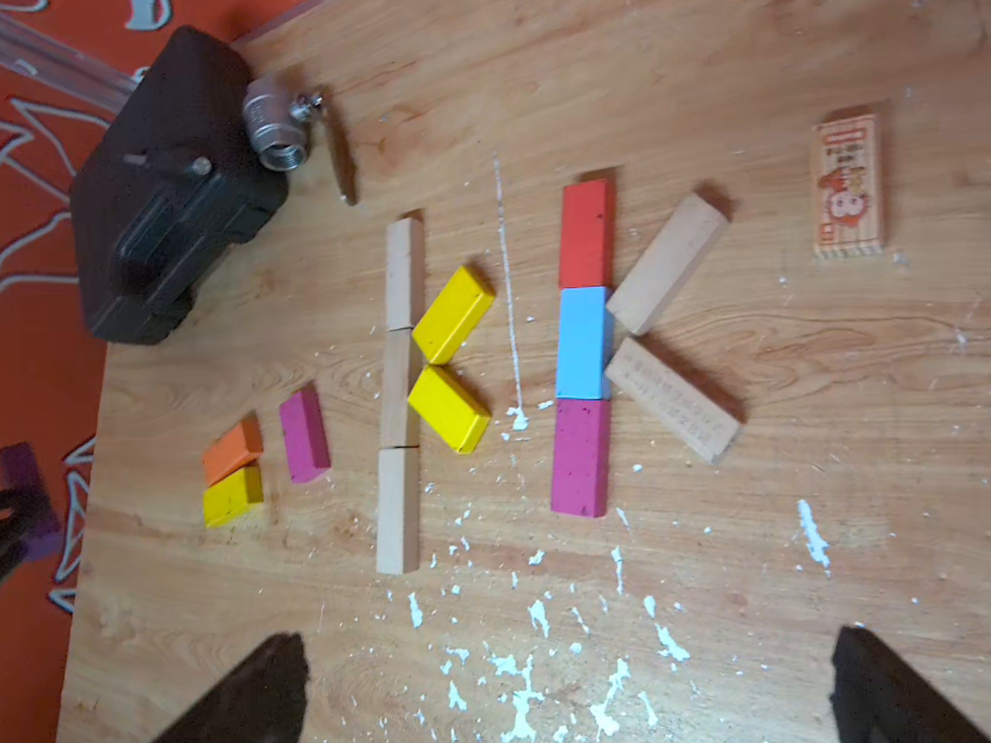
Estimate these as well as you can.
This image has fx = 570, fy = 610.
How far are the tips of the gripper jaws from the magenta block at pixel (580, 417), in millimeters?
227
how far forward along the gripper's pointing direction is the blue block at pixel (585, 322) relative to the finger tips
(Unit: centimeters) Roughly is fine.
24
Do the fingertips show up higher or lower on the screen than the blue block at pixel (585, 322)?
Lower
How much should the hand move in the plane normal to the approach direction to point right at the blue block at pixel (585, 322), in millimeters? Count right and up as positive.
[6, -50]
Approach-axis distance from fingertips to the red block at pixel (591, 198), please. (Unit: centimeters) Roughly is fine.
28
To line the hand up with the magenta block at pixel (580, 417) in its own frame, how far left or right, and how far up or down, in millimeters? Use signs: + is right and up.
[3, -93]
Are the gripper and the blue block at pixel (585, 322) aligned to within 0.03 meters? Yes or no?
No
